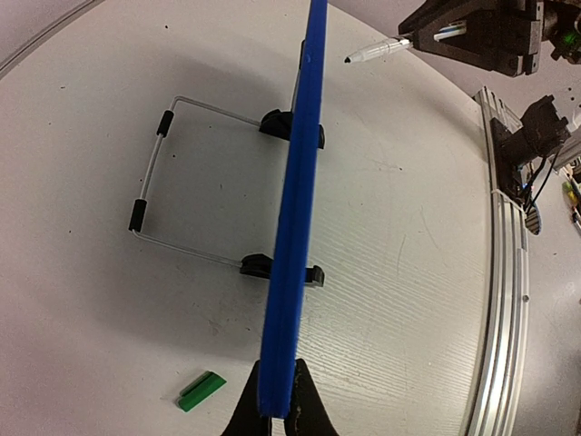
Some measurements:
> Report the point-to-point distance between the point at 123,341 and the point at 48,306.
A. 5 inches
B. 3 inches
B.
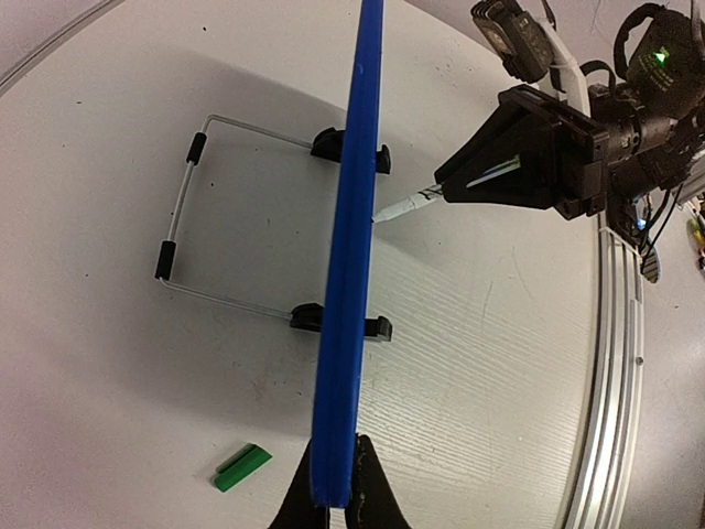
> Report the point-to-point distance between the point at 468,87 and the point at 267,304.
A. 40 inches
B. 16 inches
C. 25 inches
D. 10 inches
B.
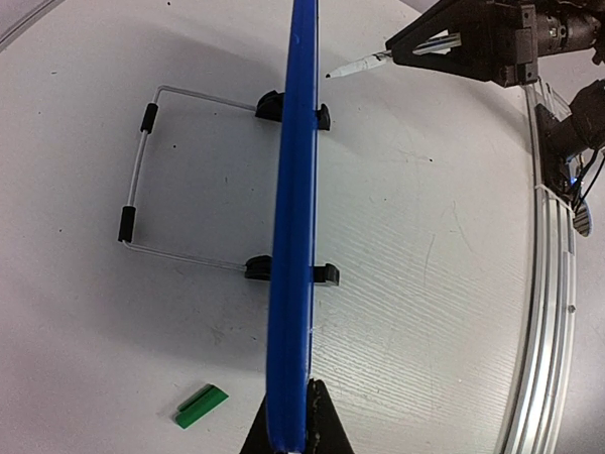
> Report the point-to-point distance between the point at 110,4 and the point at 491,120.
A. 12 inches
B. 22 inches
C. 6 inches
B.
